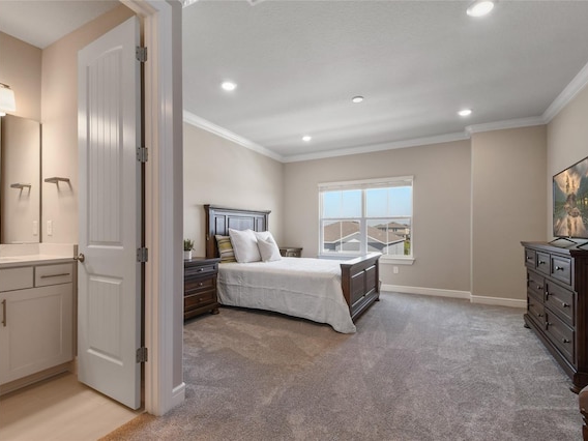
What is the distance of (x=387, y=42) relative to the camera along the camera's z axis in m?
2.56

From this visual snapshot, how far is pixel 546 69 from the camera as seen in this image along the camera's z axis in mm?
3058

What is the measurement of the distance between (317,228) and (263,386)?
13.8 ft

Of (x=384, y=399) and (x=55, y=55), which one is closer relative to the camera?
(x=384, y=399)

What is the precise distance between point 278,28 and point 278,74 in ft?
2.26

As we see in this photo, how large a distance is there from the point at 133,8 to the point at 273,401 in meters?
2.54

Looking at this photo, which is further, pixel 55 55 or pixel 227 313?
pixel 227 313

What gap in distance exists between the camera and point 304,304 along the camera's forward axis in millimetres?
3574

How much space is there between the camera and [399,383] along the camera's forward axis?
222 cm

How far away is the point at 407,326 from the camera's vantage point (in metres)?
3.51

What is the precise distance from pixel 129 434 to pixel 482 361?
2.67m

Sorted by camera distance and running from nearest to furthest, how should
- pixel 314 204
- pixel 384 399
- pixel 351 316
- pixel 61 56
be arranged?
pixel 384 399 < pixel 61 56 < pixel 351 316 < pixel 314 204

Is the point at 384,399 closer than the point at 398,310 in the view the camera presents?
Yes

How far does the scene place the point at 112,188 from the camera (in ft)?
6.32

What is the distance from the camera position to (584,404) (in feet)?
4.43

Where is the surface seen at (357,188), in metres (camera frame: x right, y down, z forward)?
(1.22, -0.60, 5.86)

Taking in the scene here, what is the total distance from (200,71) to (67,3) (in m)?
1.15

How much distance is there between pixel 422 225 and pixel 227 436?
181 inches

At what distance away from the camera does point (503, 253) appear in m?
4.47

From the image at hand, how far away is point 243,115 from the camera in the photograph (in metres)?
4.21

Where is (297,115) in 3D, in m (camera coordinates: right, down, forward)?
(0.05, -1.45, 4.21)

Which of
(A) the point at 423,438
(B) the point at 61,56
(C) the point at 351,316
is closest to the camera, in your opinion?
(A) the point at 423,438

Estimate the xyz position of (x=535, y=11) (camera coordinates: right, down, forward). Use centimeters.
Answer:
(173, -150, 222)
